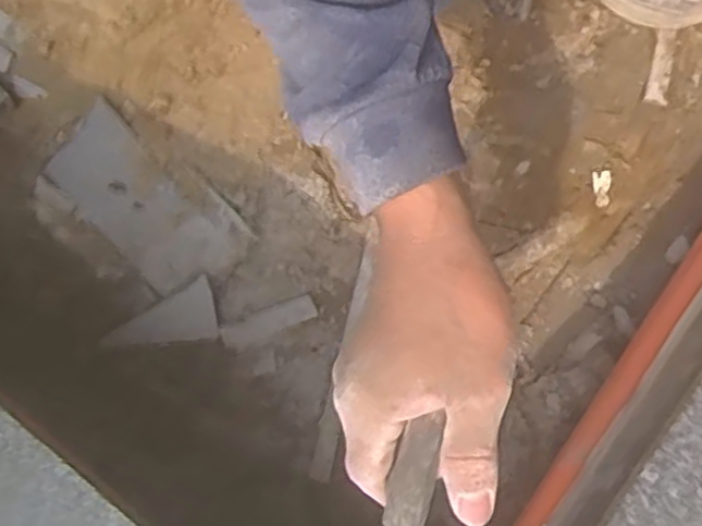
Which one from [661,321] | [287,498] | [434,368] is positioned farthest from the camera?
[287,498]

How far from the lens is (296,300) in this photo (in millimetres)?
538

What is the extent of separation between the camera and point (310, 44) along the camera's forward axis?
29.7cm

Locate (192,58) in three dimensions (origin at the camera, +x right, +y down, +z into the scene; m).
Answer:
(-0.116, -0.149, 0.531)

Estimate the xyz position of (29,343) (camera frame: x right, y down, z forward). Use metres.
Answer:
(-0.224, 0.056, 0.508)

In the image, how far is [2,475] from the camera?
1.036ft

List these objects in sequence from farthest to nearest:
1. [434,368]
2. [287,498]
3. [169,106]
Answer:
[169,106], [287,498], [434,368]

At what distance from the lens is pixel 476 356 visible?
291 mm

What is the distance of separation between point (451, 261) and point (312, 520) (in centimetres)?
25.7

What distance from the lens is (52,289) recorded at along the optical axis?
526 millimetres

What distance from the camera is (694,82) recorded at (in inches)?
20.53

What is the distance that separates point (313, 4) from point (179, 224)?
289 mm

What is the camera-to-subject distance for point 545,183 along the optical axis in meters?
0.528

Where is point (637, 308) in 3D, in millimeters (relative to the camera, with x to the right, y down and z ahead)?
(192, 31, 489)

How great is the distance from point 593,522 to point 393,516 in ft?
0.285

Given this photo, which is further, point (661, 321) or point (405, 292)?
point (661, 321)

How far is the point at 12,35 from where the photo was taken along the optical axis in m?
0.552

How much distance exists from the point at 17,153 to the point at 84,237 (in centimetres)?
7.8

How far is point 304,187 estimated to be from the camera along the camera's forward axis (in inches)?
21.32

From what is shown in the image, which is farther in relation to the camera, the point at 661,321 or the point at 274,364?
the point at 274,364

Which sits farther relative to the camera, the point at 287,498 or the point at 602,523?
the point at 287,498

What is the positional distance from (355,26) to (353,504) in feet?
1.062

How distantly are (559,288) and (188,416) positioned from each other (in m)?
0.274
